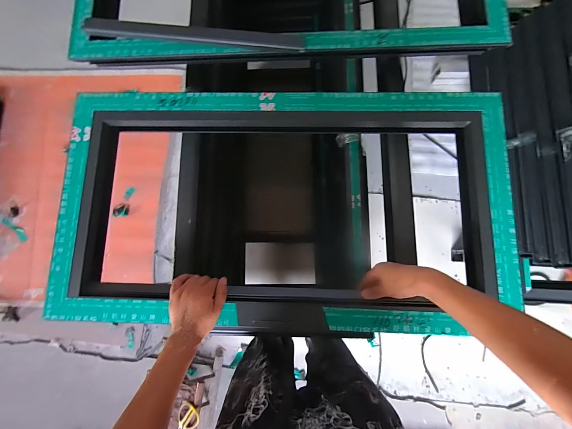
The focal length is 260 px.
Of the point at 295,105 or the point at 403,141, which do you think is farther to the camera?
the point at 403,141

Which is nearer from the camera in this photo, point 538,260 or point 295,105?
point 295,105

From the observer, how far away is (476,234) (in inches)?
20.45

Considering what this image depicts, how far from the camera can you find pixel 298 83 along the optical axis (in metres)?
1.304

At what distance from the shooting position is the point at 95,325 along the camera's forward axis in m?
1.339

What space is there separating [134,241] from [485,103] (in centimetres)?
164.0

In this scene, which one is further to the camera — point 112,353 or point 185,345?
point 112,353

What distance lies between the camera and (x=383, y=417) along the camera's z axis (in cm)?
44.8

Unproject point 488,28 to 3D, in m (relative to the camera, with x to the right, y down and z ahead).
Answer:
(0.433, -0.397, 0.557)

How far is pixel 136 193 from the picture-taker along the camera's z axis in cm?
144.7

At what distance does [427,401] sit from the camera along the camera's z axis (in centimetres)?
125.2

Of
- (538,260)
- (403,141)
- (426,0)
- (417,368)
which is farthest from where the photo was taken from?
(426,0)

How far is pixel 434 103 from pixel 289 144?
1.092m

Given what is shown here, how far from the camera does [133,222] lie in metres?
1.470

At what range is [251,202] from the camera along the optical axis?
161.9cm

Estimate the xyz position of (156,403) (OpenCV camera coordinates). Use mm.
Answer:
(-181, 265, 364)

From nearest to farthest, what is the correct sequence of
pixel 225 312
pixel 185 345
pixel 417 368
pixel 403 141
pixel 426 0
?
pixel 185 345 → pixel 225 312 → pixel 403 141 → pixel 417 368 → pixel 426 0

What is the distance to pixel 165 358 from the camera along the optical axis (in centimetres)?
41.0

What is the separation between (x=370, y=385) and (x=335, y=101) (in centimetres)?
58.7

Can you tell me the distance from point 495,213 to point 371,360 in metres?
1.044

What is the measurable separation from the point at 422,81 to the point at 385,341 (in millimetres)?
1427

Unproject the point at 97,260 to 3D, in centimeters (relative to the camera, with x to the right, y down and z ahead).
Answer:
(-40.4, 9.9, 55.9)

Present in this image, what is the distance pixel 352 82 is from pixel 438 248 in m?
1.042
